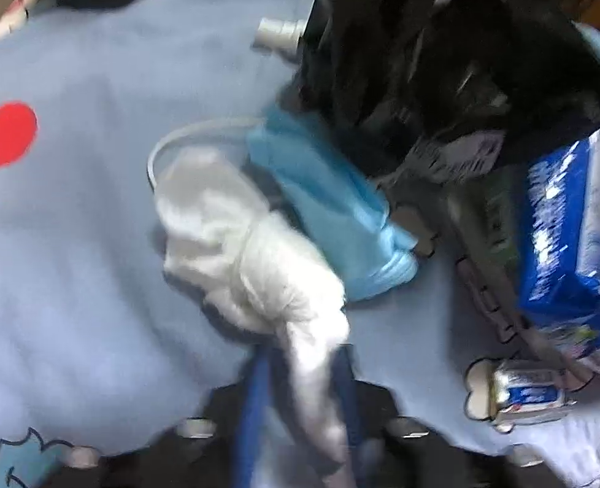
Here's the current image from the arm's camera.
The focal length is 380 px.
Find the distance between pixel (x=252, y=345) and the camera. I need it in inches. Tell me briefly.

About 5.1 inches from the camera.

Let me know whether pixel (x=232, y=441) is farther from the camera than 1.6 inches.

Yes

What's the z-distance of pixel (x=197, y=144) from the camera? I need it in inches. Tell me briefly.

I'd say 6.2 inches.

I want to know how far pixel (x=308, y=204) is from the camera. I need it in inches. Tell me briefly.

Its depth is about 4.9 inches.

